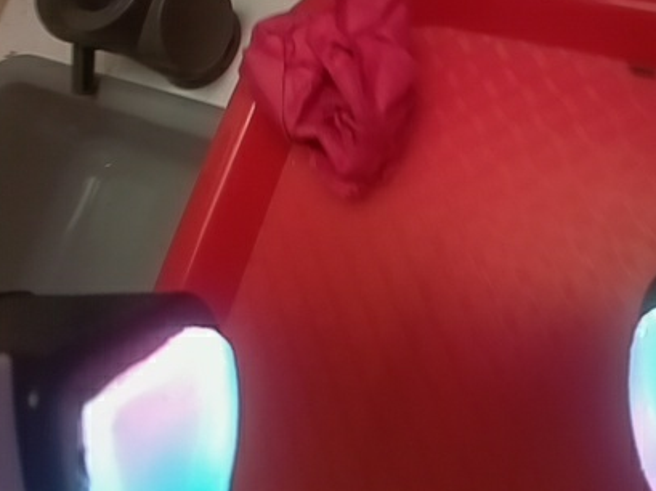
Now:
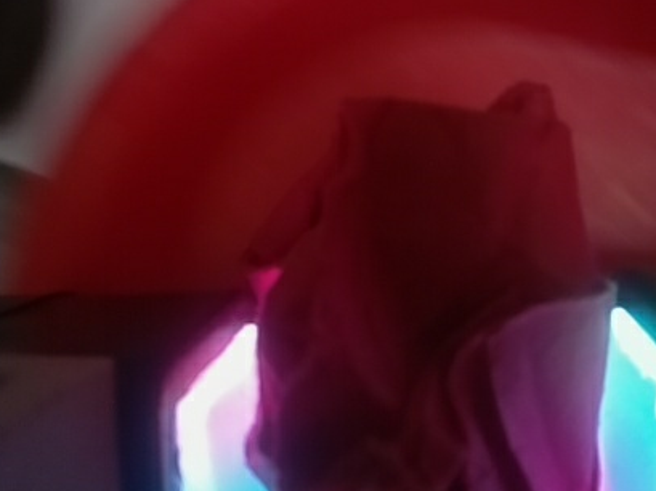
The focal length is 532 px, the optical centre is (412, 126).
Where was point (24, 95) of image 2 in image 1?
[218, 68]
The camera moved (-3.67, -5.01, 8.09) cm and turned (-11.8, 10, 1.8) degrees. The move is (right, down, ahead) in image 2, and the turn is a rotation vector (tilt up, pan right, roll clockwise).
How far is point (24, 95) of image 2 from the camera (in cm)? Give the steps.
Same point in image 1: (218, 68)
Lens distortion: too large to triangulate
Depth ≈ 8.7 cm
